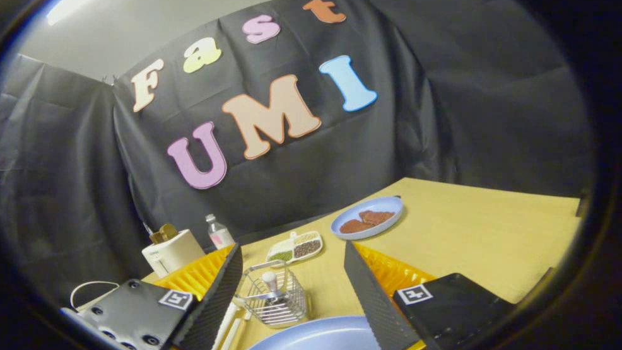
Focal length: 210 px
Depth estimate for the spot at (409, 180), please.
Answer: That's 28.7 in.
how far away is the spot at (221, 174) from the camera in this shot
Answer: It's about 34.8 in away.
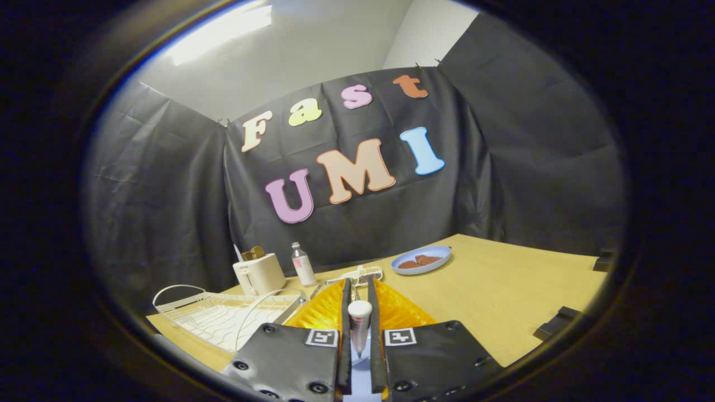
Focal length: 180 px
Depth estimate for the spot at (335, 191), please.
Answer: That's 38.4 in.
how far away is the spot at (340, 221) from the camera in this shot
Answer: It's about 38.3 in away.
